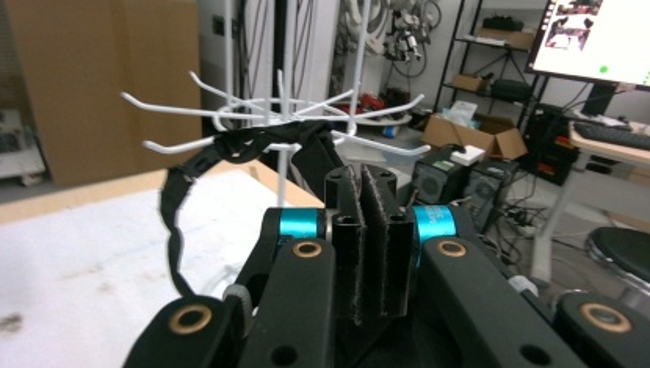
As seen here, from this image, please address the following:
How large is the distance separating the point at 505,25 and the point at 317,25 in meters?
1.500

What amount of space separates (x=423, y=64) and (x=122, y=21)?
2.498 metres

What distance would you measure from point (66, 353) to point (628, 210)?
1.859 m

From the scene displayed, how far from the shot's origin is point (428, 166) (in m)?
1.527

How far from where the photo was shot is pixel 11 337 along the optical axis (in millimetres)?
288

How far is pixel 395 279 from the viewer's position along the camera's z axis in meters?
0.076

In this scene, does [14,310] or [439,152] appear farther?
[439,152]

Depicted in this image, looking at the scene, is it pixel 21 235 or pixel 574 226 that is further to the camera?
pixel 574 226

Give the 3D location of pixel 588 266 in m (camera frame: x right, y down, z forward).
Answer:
(1.214, 0.384, 1.570)

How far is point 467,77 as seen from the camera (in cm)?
289.3

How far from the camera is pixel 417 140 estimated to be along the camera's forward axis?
3.001 meters

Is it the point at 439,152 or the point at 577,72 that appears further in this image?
the point at 439,152

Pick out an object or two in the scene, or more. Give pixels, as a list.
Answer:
- strap (226,152)

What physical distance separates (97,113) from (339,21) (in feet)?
6.629

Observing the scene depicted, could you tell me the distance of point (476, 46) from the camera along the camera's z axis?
9.535 feet

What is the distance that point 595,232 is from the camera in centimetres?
100.8

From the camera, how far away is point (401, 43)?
2.931 metres

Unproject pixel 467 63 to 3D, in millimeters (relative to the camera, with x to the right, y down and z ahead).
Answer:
(1257, -1064, 2997)
